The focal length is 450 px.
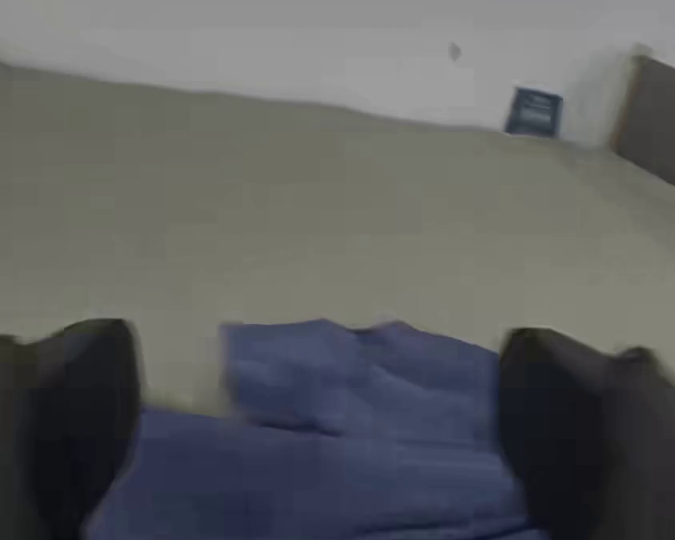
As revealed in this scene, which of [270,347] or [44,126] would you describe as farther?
[44,126]

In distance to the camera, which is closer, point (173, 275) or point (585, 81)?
point (173, 275)

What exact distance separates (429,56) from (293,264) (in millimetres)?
768

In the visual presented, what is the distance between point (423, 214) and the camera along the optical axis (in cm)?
73.2

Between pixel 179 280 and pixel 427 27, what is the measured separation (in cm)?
88.6

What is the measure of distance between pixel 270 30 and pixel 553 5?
0.774 metres

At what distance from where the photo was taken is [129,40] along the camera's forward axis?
91.8cm

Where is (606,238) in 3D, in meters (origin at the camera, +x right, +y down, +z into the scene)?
(0.498, -0.031, 0.759)

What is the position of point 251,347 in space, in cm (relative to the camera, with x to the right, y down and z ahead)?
(-7.8, 7.4, 42.1)

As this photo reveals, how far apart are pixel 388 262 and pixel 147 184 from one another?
1.213 ft

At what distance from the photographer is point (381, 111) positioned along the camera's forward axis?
1113 mm

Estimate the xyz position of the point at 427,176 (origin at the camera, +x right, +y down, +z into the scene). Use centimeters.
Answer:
(17.6, -17.8, 86.2)

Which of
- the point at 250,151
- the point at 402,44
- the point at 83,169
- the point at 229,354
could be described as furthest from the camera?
the point at 402,44

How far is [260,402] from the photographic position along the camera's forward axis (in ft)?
1.239

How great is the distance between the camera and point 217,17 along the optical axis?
0.916m

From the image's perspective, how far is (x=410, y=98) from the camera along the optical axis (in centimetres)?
110.2

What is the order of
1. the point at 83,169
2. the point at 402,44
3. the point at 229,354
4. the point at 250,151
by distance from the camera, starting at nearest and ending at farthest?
1. the point at 229,354
2. the point at 83,169
3. the point at 250,151
4. the point at 402,44

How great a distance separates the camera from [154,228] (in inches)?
21.75

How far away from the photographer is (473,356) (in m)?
0.458

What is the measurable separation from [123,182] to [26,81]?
598 millimetres

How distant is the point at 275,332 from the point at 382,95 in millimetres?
834

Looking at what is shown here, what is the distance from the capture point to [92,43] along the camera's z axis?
0.908 m
